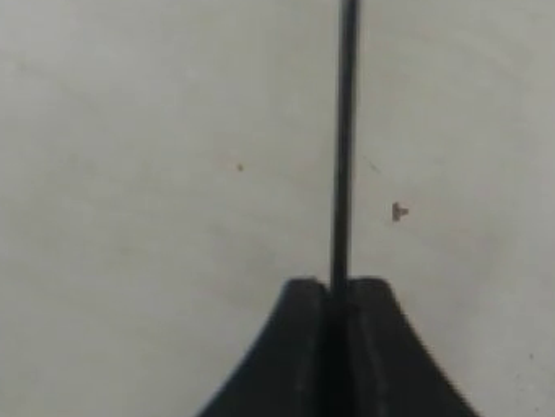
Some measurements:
(1) How far from the camera would you say the point at <474, 279> is?
A) 0.454 m
B) 0.210 m
C) 0.309 m
D) 0.668 m
Solution: B
(2) How far from the camera would you say the point at <342, 237> is?
A) 0.047 m
B) 0.101 m
C) 0.216 m
Solution: C
(3) How far from the camera would you say the point at <220, 235> is?
A) 0.107 m
B) 0.223 m
Solution: B
